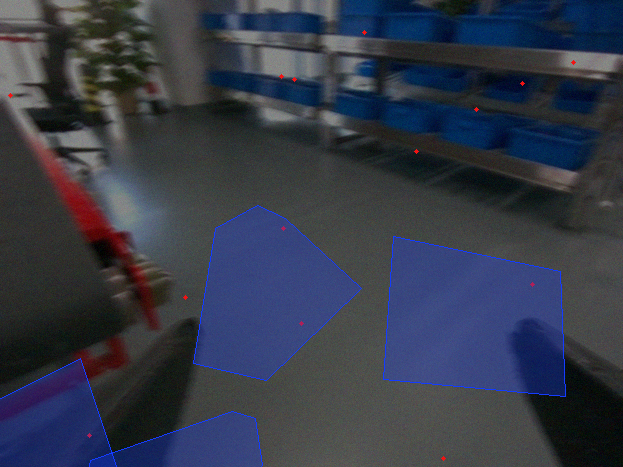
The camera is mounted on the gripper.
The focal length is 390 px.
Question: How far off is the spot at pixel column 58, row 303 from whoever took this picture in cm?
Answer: 45.3 centimeters

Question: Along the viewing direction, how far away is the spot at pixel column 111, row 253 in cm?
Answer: 58.3 centimeters

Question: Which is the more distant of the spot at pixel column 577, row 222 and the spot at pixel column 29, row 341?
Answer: The spot at pixel column 577, row 222

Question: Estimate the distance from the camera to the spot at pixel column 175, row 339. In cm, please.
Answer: 8.8 centimeters

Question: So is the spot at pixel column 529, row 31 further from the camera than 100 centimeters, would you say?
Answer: Yes

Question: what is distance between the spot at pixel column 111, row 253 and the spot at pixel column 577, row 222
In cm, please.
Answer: 240.3 centimeters

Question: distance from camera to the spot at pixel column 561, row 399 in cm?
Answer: 8.3 centimeters

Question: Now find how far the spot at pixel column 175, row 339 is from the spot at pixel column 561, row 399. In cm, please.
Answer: 8.5 centimeters

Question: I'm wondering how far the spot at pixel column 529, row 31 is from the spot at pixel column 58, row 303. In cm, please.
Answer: 251.9 centimeters

